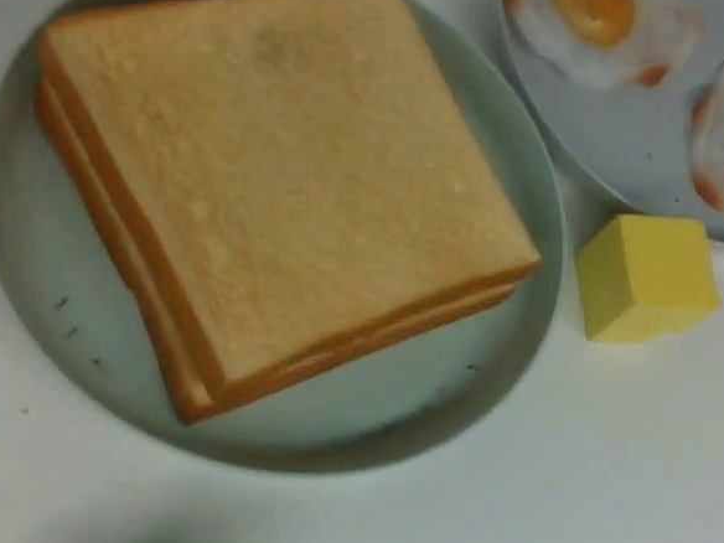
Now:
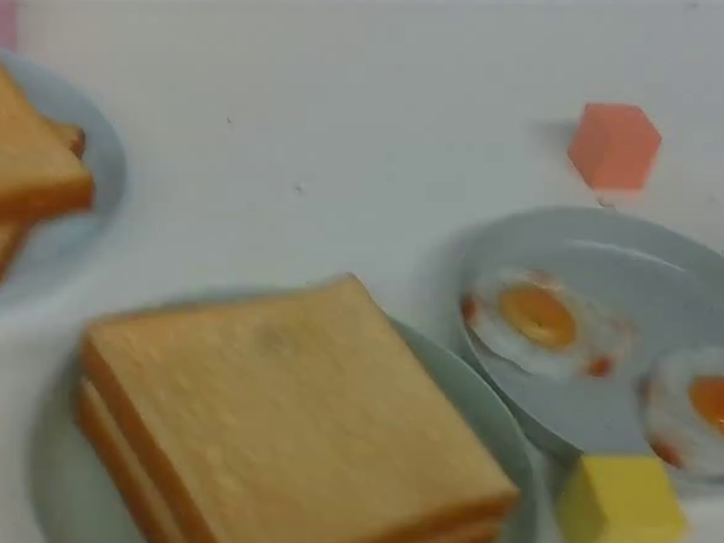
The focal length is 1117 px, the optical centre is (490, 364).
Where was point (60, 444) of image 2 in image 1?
[18, 149]
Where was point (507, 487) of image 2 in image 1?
[530, 255]
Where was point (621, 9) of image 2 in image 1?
out of view
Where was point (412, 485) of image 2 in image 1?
[424, 253]
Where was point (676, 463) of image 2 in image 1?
[717, 205]
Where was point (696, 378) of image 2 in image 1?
out of view
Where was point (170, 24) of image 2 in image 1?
out of view
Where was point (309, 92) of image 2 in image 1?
out of view
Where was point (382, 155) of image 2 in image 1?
out of view
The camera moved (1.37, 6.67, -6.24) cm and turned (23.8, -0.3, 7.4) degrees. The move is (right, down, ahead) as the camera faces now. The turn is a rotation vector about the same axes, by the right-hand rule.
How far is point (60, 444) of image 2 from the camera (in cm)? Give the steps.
Same point in image 1: (18, 149)
Lens distortion: small
With the camera's turn undone = (18, 149) rotated by (-23.8, 0.3, -7.4) degrees = (23, 683)
Parallax in y = 683 - 444 = 239 px
Pixels from centre = 683 - 364 = 319 px
Depth = (focal length × move down - pixels from centre × move ahead) / parallax = (1117 × 6.67 - 319 × (-6.24)) / 239 = (7450.39 - (-1990.56)) / 239 = 9440.95 / 239 = 39.5 cm
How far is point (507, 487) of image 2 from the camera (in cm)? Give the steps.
Same point in image 1: (530, 255)
Lens distortion: small
With the camera's turn undone = (530, 255) rotated by (-23.8, 0.3, -7.4) degrees = (554, 725)
Parallax in y = 725 - 487 = 238 px
Pixels from centre = 725 - 364 = 361 px
Depth = (focal length × move down - pixels from centre × move ahead) / parallax = (1117 × 6.67 - 361 × (-6.24)) / 238 = (7450.39 - (-2252.64)) / 238 = 9703.03 / 238 = 40.8 cm
